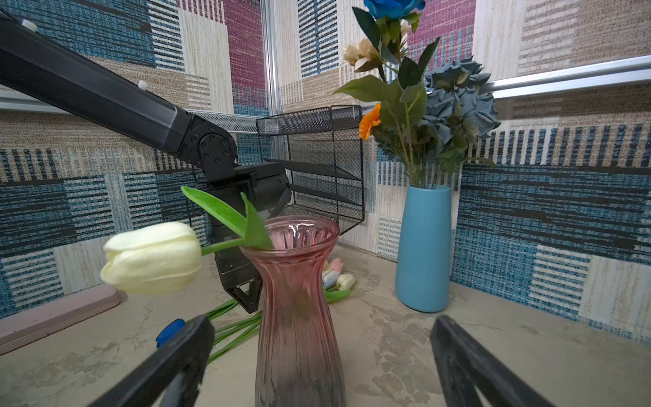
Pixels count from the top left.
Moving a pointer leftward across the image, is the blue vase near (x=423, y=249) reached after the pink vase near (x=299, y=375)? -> no
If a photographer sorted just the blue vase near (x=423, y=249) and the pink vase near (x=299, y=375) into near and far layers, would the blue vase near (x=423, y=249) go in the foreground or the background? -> the background
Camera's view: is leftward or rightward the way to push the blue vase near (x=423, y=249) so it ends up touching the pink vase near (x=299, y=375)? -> leftward
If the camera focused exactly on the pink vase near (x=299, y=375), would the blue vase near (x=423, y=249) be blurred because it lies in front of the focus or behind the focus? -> behind the focus
